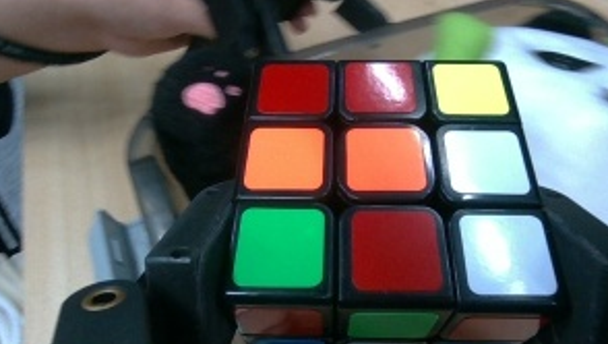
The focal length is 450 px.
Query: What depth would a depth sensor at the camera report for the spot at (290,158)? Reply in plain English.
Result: The spot at (290,158) sits 0.088 m from the camera.
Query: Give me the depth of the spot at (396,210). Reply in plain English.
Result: The z-distance from the camera to the spot at (396,210) is 0.080 m.
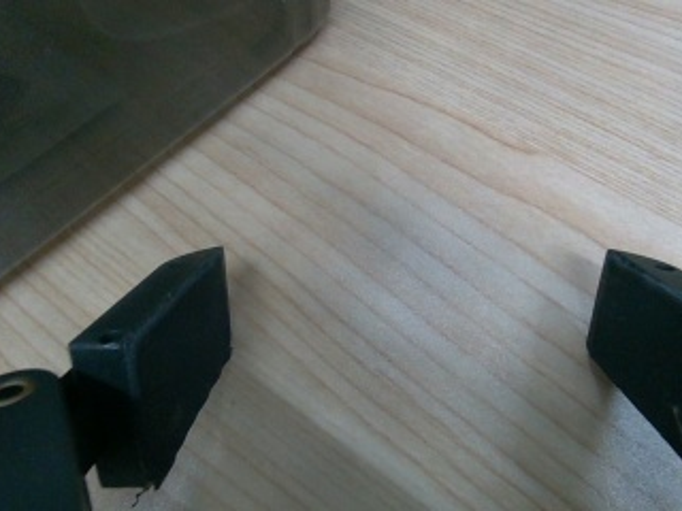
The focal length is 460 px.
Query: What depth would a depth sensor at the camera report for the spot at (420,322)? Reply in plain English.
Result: The spot at (420,322) sits 0.103 m from the camera.
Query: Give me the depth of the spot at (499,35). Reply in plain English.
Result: The z-distance from the camera to the spot at (499,35) is 0.146 m.
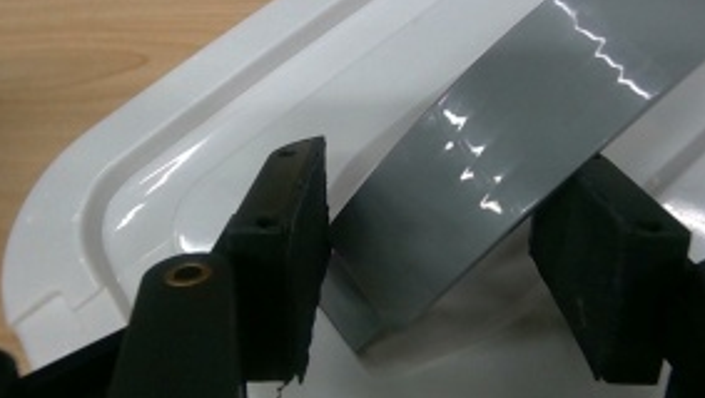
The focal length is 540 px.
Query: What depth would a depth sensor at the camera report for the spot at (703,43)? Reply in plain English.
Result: The spot at (703,43) sits 0.087 m from the camera.
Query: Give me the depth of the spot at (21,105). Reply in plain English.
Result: The z-distance from the camera to the spot at (21,105) is 0.174 m.
